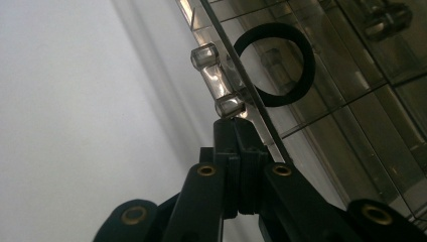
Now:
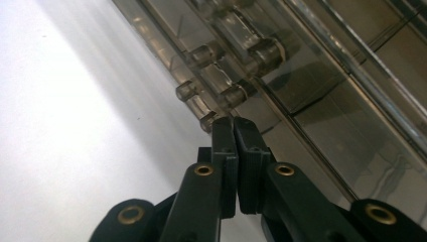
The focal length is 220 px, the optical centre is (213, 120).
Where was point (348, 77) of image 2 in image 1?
on the gripper
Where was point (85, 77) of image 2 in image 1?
[179, 33]
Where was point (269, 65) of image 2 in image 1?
[393, 29]
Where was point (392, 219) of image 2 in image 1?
on the gripper
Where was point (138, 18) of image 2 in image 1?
out of view
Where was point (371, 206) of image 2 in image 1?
on the gripper
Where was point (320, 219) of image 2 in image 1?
on the gripper
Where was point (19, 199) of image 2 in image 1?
[123, 127]
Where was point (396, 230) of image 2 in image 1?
on the gripper
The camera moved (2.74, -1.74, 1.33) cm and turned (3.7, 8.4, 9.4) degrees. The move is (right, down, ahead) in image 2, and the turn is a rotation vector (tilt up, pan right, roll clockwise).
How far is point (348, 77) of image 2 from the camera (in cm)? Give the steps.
Same point in image 1: it moves with the camera, so can't triangulate
Depth ≈ 6.3 cm
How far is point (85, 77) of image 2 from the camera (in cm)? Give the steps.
Same point in image 1: (179, 33)
Lens distortion: small
Corrected for the turn = (179, 33) rotated by (-3.7, -8.4, -9.4) degrees = (133, 55)
Disparity in x = 133 − 85 = 48 px
Pixels from centre = 133 − 213 = -80 px
Depth = (focal length × move right − pixels from centre × move ahead) / disparity = (220 × 2.74 − (-80) × 1.33) / 48 = (602.8 − (-106.4)) / 48 = 709.2 / 48 = 14.8 cm
